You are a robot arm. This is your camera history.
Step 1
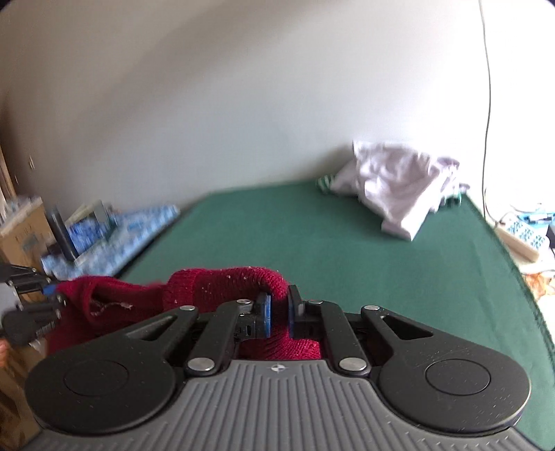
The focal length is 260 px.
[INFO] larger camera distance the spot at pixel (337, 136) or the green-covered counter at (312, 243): the spot at pixel (337, 136)
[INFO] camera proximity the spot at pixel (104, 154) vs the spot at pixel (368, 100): the spot at pixel (368, 100)
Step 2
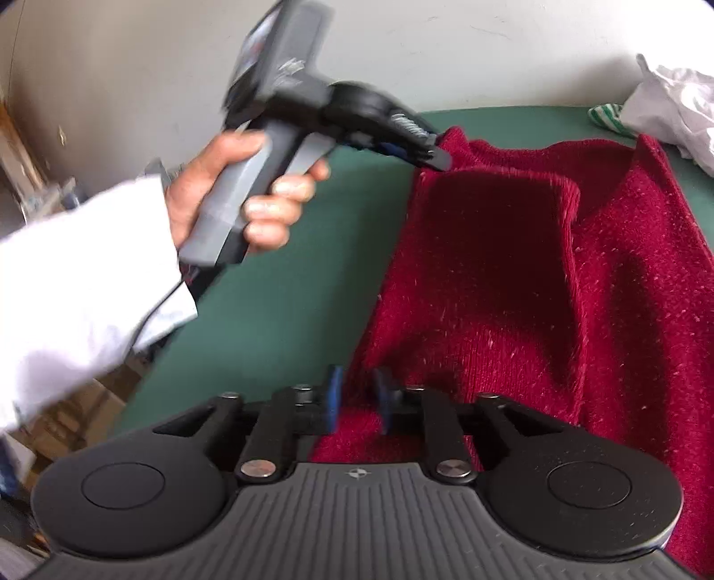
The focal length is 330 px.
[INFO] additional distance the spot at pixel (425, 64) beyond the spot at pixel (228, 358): 153 millimetres
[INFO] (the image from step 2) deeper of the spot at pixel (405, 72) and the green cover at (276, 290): the spot at pixel (405, 72)
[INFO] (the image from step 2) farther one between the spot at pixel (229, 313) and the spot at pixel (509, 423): the spot at pixel (229, 313)
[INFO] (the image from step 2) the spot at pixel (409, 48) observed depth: 405 millimetres
